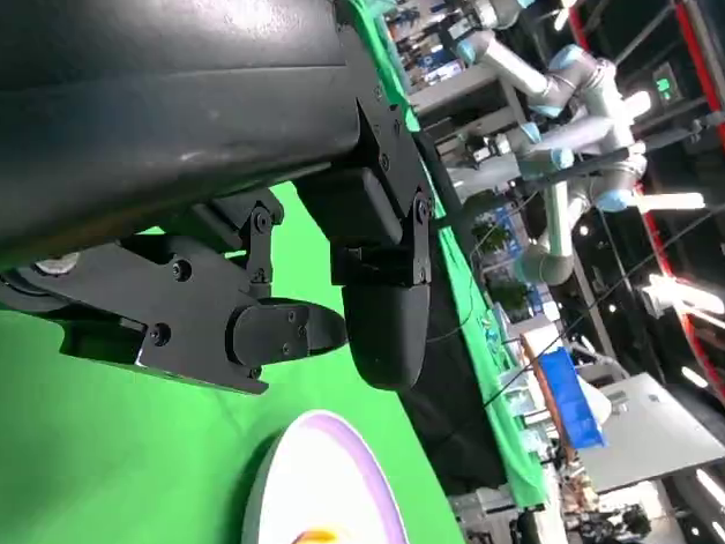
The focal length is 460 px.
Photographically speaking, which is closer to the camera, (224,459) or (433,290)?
(224,459)

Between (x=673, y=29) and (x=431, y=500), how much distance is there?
5.434 metres

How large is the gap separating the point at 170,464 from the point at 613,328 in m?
6.440

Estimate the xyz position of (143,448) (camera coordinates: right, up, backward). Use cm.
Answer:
(-9.5, -7.7, -19.7)

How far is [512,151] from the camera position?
5.140 ft

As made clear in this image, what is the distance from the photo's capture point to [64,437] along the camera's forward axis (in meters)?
0.167

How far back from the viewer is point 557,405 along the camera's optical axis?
3.524ft

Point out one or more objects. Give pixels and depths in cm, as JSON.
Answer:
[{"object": "plate", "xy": [328, 486], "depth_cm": 32.1}]

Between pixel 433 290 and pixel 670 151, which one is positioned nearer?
pixel 433 290

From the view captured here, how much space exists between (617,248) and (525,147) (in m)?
4.891

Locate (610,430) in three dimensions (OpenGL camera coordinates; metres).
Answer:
(0.786, -0.505, -1.418)

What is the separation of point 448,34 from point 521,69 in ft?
1.931

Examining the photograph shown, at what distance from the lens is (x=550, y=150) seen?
1.501 metres

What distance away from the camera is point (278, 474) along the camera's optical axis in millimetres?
271

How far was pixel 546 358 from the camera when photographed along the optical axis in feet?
3.691

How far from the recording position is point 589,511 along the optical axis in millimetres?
5150

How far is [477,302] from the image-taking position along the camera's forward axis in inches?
44.86

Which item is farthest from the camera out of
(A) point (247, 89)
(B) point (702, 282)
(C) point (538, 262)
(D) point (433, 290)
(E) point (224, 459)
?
(B) point (702, 282)
